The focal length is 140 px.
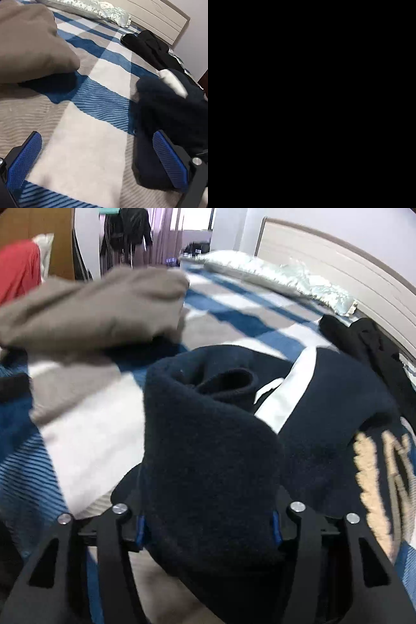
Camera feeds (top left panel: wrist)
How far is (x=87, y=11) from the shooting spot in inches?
37.75

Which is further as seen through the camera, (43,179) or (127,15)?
(127,15)

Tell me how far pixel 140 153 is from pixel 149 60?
644 mm

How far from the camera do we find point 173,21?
1.485 m

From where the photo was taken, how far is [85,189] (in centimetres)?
16.9

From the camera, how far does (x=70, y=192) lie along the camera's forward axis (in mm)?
157

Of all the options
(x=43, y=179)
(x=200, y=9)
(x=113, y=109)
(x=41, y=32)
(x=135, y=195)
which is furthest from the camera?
(x=200, y=9)

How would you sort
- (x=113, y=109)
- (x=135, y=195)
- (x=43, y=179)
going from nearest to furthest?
1. (x=43, y=179)
2. (x=135, y=195)
3. (x=113, y=109)

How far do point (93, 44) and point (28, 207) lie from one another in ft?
2.033

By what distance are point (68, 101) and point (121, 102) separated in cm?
14.9

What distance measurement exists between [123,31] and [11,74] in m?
1.189

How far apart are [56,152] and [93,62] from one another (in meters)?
0.350

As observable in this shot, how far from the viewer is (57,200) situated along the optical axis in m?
0.142

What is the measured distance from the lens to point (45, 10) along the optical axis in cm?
31.0

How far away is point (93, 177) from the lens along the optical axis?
0.186 meters

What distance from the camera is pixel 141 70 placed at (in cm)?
61.4

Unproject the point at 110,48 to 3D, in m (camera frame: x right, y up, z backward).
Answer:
(0.032, 0.268, -0.643)

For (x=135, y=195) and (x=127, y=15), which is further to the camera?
(x=127, y=15)

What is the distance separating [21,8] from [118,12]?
1.424m

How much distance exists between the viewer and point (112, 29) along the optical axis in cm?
103.6

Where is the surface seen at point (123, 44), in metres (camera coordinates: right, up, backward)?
(0.125, 0.372, -0.819)

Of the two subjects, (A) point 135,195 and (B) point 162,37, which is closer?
(A) point 135,195

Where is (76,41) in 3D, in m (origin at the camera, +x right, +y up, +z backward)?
(-0.118, 0.269, -0.546)
